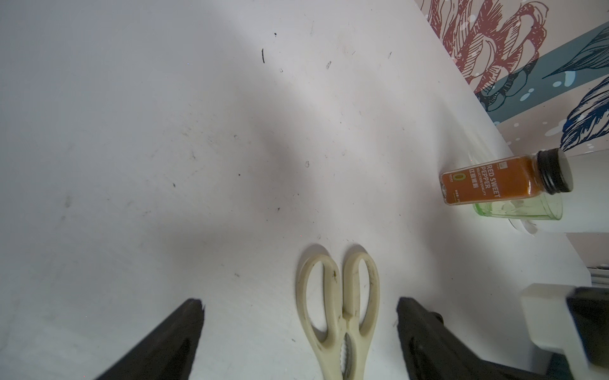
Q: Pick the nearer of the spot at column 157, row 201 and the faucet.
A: Not in this picture
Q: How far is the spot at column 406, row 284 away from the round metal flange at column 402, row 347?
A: Not in the image
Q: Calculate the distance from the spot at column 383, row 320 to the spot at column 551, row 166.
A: 8.5 in
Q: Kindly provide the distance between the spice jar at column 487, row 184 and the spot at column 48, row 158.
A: 14.7 in
